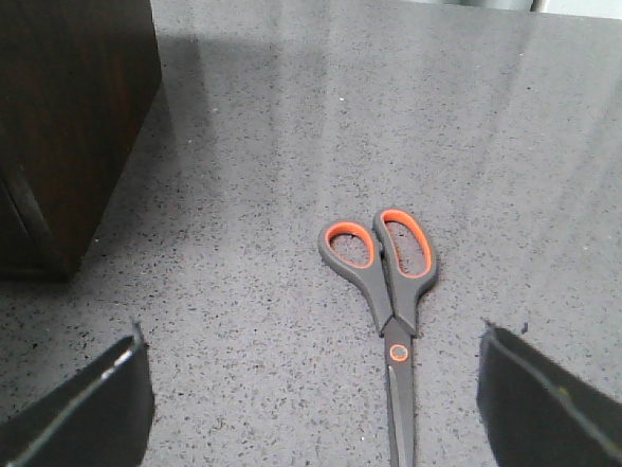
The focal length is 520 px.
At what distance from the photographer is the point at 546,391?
8.7 cm

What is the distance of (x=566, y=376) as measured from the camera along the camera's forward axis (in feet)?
0.297

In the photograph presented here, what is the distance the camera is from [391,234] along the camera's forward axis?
0.367 m

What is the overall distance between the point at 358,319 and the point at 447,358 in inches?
2.23

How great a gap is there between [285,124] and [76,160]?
0.191 m

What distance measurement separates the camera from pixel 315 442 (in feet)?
0.867

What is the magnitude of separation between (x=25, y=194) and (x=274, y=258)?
5.87 inches

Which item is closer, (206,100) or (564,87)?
(206,100)

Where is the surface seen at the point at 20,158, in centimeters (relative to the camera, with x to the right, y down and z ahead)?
(-14.2, -3.7, 25.7)

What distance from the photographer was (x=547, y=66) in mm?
551

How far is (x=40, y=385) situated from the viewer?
0.916 feet

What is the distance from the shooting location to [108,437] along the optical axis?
0.307 ft

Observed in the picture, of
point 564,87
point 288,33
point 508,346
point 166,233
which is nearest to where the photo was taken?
point 508,346

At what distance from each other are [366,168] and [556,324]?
181 mm

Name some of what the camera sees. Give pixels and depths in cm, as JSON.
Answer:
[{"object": "scissors", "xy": [390, 302], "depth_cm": 31.6}]

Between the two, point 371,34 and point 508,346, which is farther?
point 371,34

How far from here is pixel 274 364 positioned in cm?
29.3

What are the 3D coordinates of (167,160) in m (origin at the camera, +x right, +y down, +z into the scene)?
(-0.114, -0.058, 0.413)
